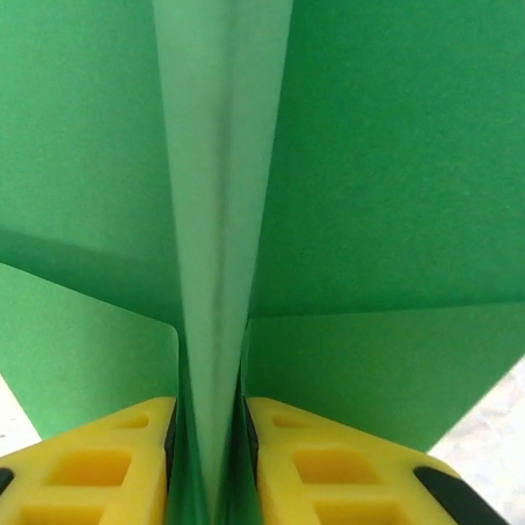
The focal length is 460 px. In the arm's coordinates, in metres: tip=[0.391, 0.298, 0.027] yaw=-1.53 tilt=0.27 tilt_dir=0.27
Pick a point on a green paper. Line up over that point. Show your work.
Green paper: at (398, 374)
Spot straight below the gripper: (210, 420)
Gap right in the image ≈ 0.036 m
Gap up in the image ≈ 0.012 m
Image right, in the arm's axes = (cos(yaw), sin(yaw)) = (cos(-1.53), sin(-1.53)) = (0.041, -0.999)
Image up, in the arm's axes = (-sin(yaw), cos(yaw)) = (0.999, 0.041)
Move = gap right × image right + gap up × image up = 0.036 × (0.041, -0.999) + 0.012 × (0.999, 0.041) = (0.013, -0.035) m
New position = tip + move = (0.391, 0.298) + (0.013, -0.035) = (0.404, 0.263) m
Distance to move = √(0.013² + (-0.035)²) = 0.037 m
Lined up to begin with (within 0.02 m)? 0.037 ≥ 0.02, so no
